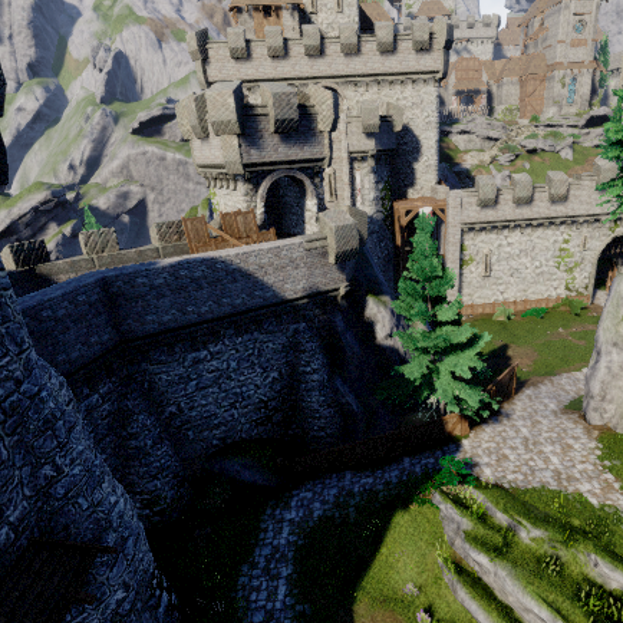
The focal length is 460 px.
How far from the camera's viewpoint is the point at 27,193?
69542 millimetres

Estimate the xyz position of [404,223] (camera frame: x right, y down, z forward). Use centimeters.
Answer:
(796, -740, 3880)

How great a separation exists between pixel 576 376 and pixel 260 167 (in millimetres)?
23329

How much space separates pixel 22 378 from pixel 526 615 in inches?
579

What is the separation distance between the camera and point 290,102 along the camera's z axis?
23.3 metres

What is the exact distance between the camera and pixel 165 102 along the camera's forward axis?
84134 millimetres

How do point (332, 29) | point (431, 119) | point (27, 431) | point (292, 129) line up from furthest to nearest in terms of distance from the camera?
1. point (332, 29)
2. point (431, 119)
3. point (292, 129)
4. point (27, 431)

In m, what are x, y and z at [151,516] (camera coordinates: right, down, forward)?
(-6.60, 8.58, 19.47)

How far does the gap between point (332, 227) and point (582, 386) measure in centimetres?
1882

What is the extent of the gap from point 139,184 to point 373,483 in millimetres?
76161

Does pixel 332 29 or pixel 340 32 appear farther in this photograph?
pixel 332 29

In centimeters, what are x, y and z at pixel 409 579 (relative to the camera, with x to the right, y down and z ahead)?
(342, 930, 1511)

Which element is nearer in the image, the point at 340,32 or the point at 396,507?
the point at 396,507

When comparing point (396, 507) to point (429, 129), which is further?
point (429, 129)

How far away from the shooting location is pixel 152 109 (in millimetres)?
81275

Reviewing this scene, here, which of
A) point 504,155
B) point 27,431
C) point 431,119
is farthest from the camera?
point 504,155

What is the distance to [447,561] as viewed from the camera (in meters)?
14.7

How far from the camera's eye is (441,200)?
4011 centimetres

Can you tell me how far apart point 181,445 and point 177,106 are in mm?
18004

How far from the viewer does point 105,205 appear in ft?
263

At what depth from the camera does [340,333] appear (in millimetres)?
23500

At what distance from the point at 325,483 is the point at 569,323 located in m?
27.4

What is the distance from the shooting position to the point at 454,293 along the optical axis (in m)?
39.7
